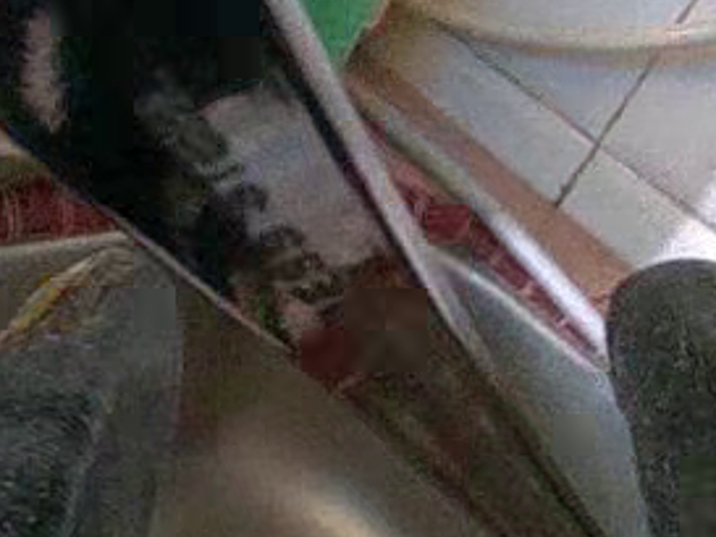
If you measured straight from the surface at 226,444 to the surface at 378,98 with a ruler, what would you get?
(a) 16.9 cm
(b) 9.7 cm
a
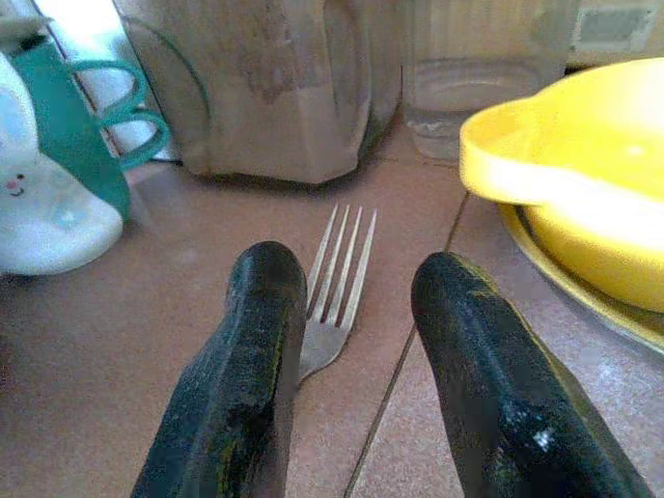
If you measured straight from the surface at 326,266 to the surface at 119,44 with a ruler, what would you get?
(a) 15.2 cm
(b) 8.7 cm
a
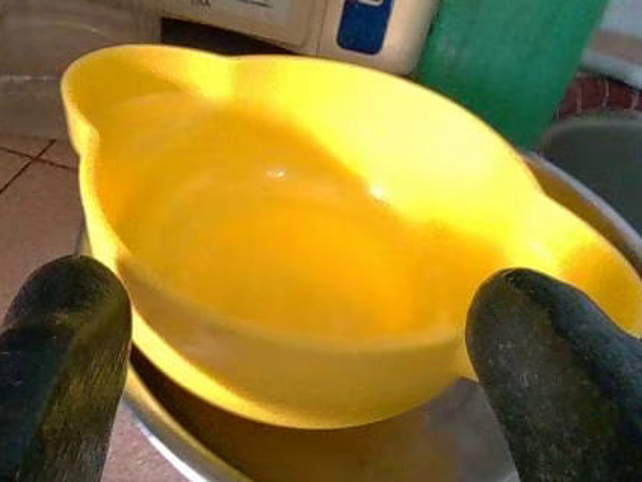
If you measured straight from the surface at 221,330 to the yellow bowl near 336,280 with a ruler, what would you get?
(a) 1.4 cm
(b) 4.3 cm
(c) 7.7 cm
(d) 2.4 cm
c
